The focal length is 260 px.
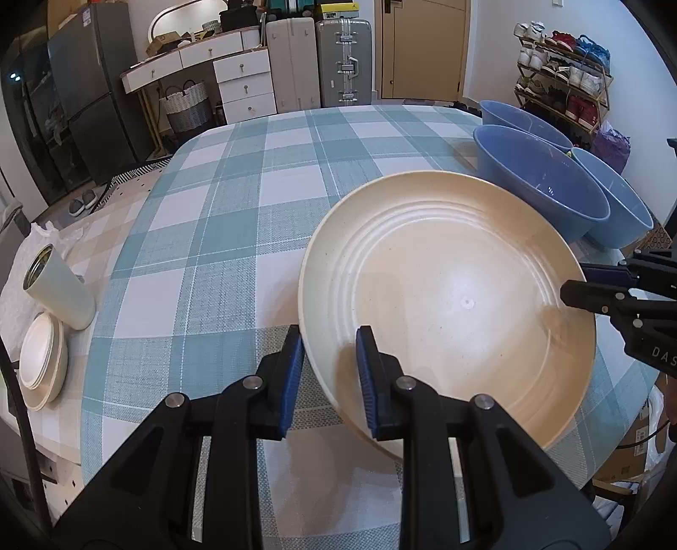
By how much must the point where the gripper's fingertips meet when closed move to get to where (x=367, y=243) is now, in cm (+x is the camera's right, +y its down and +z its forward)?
(2.7, -5.2, 5.7)

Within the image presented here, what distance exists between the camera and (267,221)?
28.5 centimetres

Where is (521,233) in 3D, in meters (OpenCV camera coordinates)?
(0.170, -0.030, 0.184)

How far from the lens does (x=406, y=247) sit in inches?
7.54

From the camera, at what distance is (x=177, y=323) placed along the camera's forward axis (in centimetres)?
20.3

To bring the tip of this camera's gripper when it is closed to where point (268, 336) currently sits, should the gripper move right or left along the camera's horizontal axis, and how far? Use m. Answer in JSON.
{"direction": "left", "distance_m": 0.049}

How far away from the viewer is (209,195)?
1.082 feet

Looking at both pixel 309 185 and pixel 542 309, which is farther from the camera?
pixel 309 185

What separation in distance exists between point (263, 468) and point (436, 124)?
2.077 feet

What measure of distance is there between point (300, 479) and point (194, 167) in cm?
47.0

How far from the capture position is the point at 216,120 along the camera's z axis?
1756 millimetres

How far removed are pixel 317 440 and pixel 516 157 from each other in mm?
396

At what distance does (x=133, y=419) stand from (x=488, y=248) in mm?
337

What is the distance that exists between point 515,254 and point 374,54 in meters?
2.654

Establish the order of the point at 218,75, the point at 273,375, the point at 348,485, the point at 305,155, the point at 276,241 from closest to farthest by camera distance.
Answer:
the point at 273,375, the point at 348,485, the point at 276,241, the point at 305,155, the point at 218,75

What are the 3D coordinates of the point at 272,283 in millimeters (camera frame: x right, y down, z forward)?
(-52, 15, 230)

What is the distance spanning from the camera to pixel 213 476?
4.0 cm

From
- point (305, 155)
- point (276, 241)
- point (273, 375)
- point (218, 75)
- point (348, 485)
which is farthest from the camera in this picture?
point (218, 75)

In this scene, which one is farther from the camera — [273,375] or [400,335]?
[400,335]

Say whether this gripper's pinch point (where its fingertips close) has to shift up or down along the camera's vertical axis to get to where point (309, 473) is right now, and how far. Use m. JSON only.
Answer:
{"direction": "down", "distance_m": 0.100}

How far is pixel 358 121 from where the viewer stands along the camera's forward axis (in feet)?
1.576

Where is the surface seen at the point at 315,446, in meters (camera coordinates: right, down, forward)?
(-0.010, 0.120, 0.143)

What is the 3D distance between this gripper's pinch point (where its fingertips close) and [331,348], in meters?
0.012

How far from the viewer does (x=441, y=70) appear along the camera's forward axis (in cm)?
201.7

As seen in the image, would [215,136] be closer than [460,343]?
No

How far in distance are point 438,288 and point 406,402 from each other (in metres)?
0.125

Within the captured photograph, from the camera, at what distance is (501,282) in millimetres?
179
